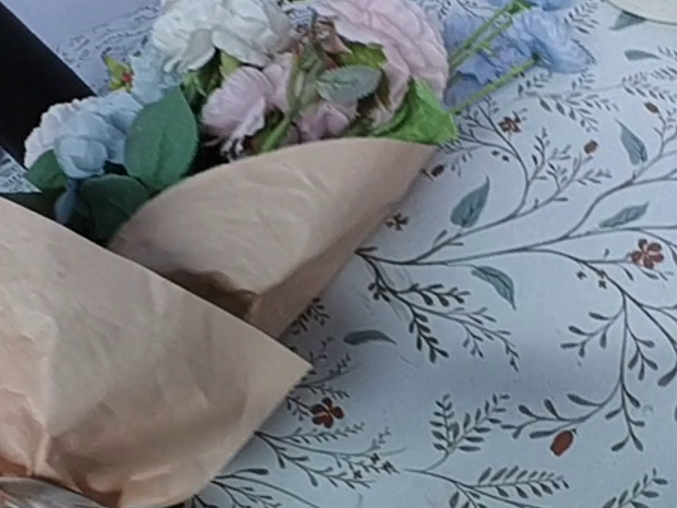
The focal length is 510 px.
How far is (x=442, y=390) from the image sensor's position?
0.677 feet

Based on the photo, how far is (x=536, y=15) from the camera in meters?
0.255

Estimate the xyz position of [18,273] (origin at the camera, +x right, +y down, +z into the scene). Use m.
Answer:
(-0.109, 0.006, 0.150)

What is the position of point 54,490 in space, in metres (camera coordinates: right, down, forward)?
(-0.103, 0.087, 0.152)

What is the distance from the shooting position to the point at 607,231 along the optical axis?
0.712ft

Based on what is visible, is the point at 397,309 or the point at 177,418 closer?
the point at 177,418

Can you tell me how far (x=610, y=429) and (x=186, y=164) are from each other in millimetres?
214

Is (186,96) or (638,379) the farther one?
(186,96)

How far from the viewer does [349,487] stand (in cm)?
19.6

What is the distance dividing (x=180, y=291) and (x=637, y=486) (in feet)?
0.597

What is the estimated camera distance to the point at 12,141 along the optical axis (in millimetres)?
372

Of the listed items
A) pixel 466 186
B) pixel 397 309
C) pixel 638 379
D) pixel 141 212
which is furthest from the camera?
pixel 466 186

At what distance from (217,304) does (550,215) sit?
6.27 inches

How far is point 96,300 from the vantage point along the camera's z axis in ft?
0.493

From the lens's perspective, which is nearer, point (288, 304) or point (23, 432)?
point (23, 432)

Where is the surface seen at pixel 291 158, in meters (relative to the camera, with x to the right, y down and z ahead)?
(-0.018, -0.038, 0.198)

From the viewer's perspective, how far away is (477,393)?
20.1 centimetres

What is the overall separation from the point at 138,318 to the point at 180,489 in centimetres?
7.3

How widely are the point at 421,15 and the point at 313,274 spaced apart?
125 millimetres

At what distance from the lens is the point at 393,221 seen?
0.262m

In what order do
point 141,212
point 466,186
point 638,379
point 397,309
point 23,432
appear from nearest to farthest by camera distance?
point 23,432 < point 638,379 < point 141,212 < point 397,309 < point 466,186

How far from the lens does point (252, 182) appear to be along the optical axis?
0.195 m

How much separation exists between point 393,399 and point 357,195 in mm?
87
